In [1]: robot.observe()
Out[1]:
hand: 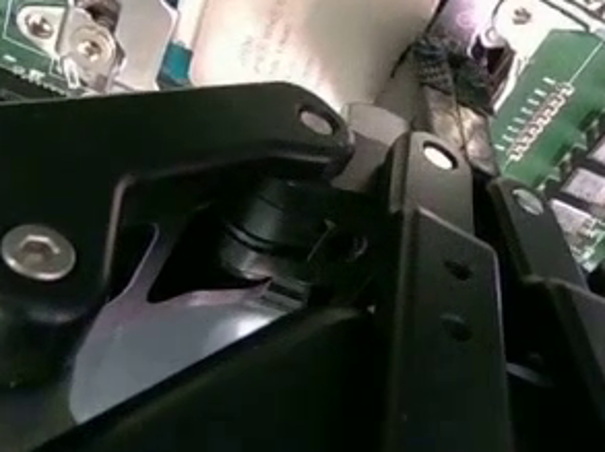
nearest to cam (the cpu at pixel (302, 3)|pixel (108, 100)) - pixel (108, 100)
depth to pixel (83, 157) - 0.086 m
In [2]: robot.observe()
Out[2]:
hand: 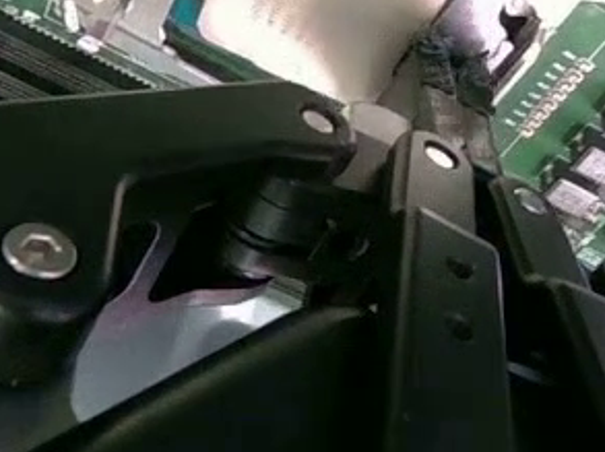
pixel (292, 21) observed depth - 0.149 m
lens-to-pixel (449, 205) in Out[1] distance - 0.107 m
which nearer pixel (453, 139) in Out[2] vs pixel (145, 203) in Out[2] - pixel (145, 203) in Out[2]
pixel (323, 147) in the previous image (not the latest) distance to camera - 0.107 m
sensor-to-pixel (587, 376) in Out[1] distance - 0.085 m
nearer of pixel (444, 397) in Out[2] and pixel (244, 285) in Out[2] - pixel (444, 397) in Out[2]
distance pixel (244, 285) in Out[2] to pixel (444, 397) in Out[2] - 0.049 m
